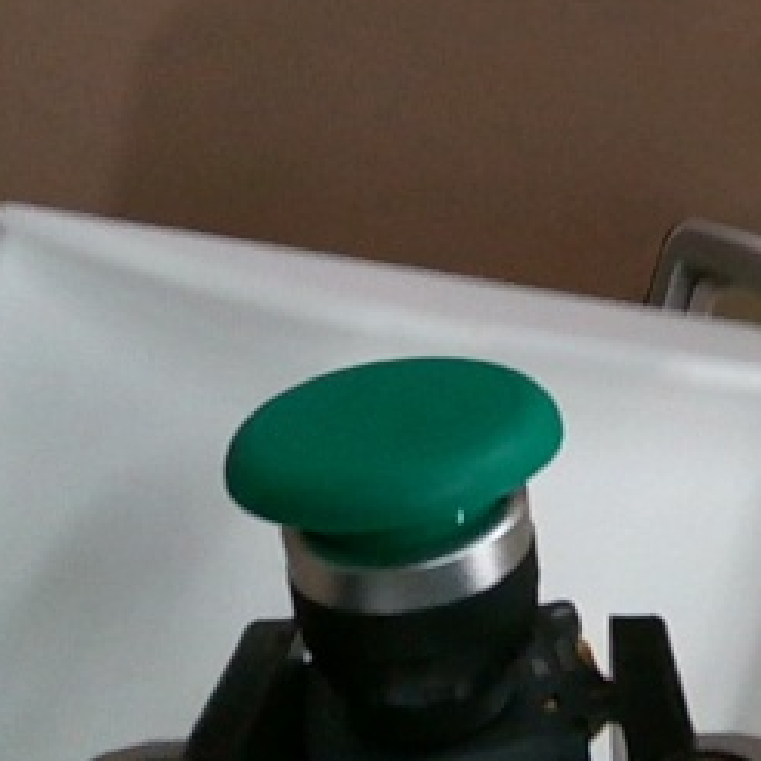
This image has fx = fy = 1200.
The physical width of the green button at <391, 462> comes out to 3.5 centimeters.
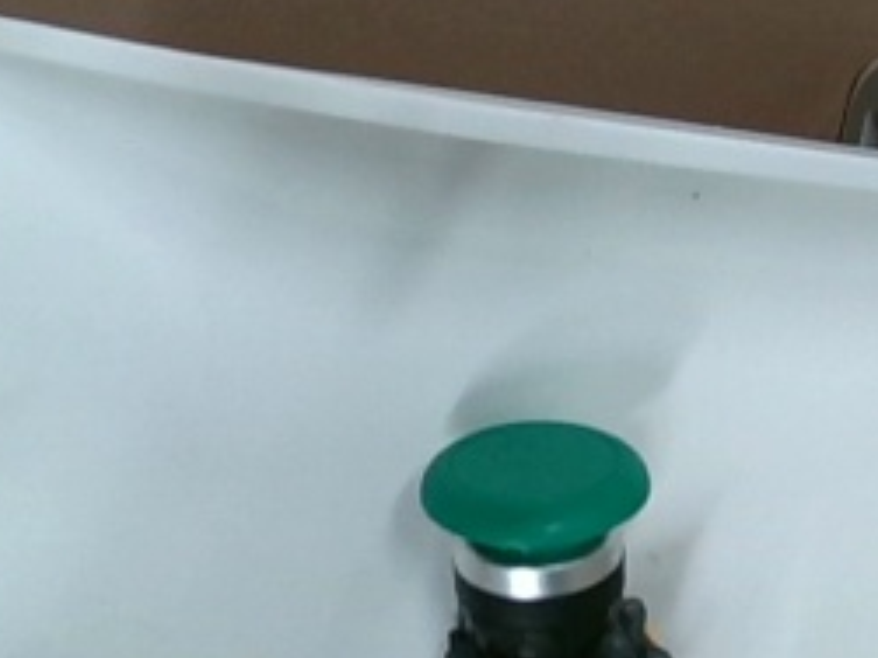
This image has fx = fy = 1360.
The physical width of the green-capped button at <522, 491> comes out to 3.8 centimeters.
